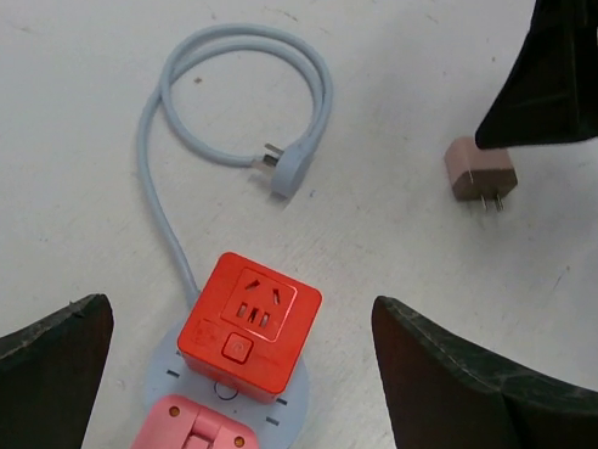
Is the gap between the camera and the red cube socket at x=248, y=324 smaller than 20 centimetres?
no

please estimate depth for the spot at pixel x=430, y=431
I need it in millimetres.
approximately 100 millimetres

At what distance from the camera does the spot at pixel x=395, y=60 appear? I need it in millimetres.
approximately 445 millimetres

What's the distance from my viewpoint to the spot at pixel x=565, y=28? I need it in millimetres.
approximately 241 millimetres

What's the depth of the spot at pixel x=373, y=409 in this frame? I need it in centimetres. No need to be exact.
approximately 31 centimetres

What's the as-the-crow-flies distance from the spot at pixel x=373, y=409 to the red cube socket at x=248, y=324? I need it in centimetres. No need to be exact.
approximately 13 centimetres

